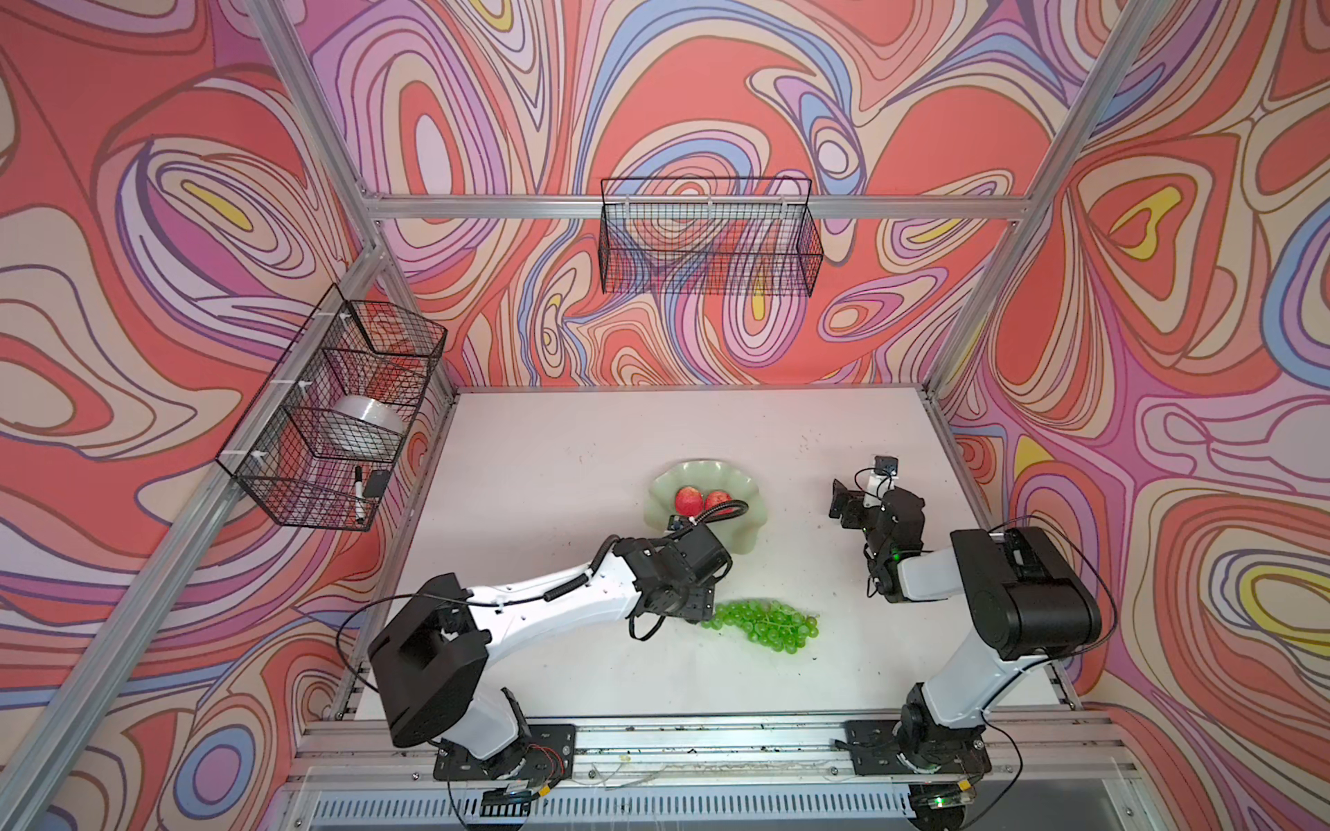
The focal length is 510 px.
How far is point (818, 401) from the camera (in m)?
1.253
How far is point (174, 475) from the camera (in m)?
0.577
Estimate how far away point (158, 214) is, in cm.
55.4
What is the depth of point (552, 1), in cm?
72.4
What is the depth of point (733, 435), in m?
1.145
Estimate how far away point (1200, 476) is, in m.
0.642
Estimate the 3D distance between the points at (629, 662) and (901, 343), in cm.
92.6
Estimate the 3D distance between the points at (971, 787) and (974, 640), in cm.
32.6
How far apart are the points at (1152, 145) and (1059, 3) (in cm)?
24.5
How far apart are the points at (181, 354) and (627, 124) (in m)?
0.701
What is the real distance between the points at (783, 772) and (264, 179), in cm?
111.7
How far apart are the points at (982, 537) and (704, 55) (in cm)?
78.2
